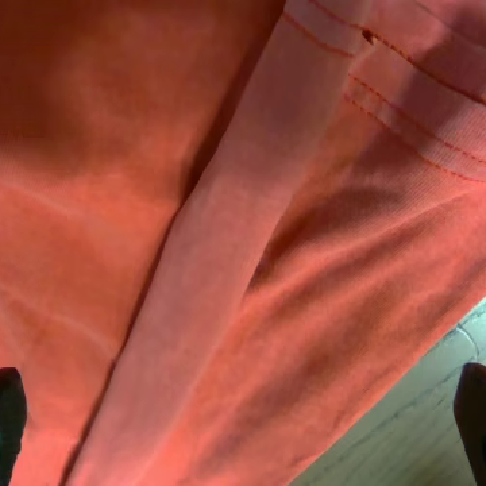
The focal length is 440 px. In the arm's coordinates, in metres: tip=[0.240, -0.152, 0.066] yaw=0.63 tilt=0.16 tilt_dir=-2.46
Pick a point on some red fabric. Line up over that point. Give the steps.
Red fabric: pixel (178, 203)
Where the gripper would land: (271, 249)
Offset right in the picture ≈ -0.034 m
Offset up in the picture ≈ 0.016 m
Picture right, in the arm's axes = (cos(yaw), sin(yaw)) = (cos(0.63), sin(0.63)) = (0.808, 0.589)
Picture up, in the arm's axes = (-sin(yaw), cos(yaw)) = (-0.589, 0.808)
Move = offset right · picture right + offset up · picture up = -0.034 · (0.808, 0.589) + 0.016 · (-0.589, 0.808) = (-0.037, -0.007) m
Target = tip + move = (0.240, -0.152) + (-0.037, -0.007) = (0.203, -0.159) m
Length of the move = √((-0.037)² + (-0.007)²) = 0.038 m
Lined up to begin with (within 0.02 m)? 0.038 ≥ 0.02, so no
